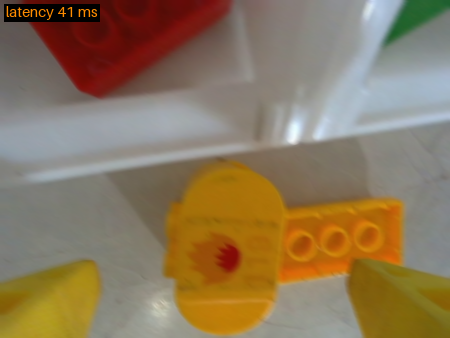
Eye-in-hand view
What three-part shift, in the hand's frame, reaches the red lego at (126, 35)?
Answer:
left: 3.2 cm, up: 7.2 cm and forward: 3.5 cm
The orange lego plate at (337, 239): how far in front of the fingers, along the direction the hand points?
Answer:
~3.0 cm
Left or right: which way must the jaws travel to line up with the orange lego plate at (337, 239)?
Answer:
right
